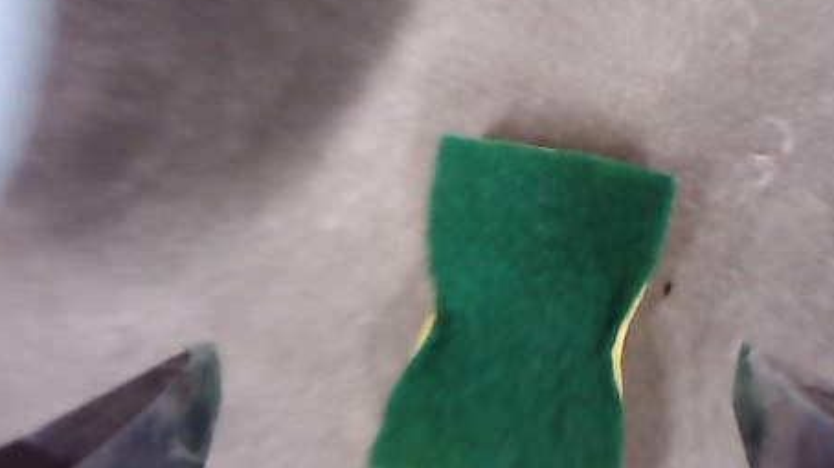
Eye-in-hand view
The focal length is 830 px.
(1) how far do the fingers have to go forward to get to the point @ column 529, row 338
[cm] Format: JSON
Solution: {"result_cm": 8.2}
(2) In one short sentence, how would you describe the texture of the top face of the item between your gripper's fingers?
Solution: It looks matte and slightly rough, like a scouring pad.
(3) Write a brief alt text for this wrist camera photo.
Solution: Green scouring sponge between two gripper fingers
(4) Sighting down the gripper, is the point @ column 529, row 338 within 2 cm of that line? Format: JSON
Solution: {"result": false}
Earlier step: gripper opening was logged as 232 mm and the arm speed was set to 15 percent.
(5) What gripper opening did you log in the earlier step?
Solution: 232 mm
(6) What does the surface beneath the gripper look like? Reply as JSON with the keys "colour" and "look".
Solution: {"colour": "pale greyish beige", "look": "slightly mottled, with shadows across it"}
